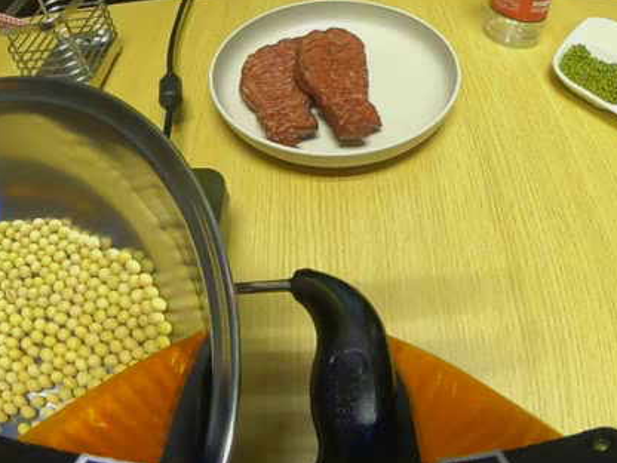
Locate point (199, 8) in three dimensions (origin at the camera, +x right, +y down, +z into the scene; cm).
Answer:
(-12.6, -28.9, 48.2)

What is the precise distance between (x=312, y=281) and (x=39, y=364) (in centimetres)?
13.5

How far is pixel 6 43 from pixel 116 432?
1.877ft

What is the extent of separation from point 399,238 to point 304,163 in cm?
9.8

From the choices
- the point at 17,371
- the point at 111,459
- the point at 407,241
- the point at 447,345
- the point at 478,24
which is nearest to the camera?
the point at 111,459

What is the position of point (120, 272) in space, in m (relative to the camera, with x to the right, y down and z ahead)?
(-0.084, 0.023, 0.203)

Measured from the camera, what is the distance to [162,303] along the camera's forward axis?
19.2cm

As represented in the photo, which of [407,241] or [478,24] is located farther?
[478,24]

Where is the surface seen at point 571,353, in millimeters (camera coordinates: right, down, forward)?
(164, 94, 259)

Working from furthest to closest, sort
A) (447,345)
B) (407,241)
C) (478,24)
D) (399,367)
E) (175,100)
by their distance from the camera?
(478,24), (175,100), (407,241), (447,345), (399,367)

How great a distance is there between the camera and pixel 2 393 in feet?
0.55

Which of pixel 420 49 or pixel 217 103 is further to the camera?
pixel 420 49

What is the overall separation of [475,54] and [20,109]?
39.7 cm

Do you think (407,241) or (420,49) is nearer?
(407,241)

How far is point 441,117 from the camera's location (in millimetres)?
331

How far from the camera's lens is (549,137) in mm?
349

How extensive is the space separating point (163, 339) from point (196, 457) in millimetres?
98

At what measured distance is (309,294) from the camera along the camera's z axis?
13.2 centimetres

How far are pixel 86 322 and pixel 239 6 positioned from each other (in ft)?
1.45

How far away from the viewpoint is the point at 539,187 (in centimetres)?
32.7

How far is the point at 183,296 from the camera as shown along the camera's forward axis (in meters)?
0.18

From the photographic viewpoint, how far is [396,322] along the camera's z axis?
0.29 metres

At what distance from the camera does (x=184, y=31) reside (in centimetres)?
45.5
